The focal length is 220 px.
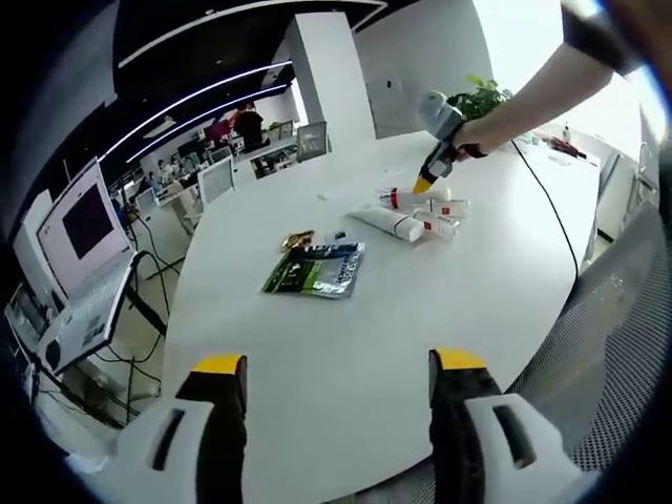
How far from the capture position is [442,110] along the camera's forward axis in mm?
276

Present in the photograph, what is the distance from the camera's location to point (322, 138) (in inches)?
79.34

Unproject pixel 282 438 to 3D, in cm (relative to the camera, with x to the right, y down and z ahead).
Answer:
(-5.8, 19.1, 16.1)

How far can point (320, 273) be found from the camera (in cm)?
34.8

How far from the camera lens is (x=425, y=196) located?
41.8 centimetres

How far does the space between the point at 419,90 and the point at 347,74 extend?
1.048 metres

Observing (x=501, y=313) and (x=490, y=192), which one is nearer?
(x=501, y=313)

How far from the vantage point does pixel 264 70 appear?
3.826 meters

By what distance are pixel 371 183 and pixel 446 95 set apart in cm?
265.2

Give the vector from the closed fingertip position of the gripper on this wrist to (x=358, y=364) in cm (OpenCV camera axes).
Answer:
(2.3, 7.3, 9.5)

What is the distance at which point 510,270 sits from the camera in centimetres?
25.7

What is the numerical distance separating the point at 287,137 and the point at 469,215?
3.411 m

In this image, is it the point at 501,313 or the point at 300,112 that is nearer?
the point at 501,313

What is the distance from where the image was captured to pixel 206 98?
12.113ft

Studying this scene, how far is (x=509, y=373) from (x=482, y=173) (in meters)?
0.589

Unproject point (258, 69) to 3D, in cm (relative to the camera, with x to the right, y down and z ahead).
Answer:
(-183.6, -412.1, 348.6)

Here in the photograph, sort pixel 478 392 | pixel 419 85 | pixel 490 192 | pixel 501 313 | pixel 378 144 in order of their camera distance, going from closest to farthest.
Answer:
pixel 478 392
pixel 501 313
pixel 490 192
pixel 378 144
pixel 419 85

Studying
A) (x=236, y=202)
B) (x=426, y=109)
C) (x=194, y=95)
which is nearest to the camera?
(x=426, y=109)

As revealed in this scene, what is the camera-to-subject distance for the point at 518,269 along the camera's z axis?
0.253 meters

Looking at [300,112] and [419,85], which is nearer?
[419,85]

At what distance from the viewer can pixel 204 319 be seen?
1.065ft

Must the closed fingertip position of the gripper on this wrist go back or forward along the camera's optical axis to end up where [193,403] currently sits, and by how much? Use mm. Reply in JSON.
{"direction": "back", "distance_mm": 72}

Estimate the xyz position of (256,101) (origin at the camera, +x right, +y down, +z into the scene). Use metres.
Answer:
(-1.970, -3.564, 4.086)

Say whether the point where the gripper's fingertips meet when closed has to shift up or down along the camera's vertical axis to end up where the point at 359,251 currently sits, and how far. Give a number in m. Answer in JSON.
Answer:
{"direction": "up", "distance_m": 0.051}

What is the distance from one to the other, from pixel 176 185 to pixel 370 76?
348.8cm

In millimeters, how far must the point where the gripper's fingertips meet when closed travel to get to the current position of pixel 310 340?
151

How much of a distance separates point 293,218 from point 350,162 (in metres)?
0.457
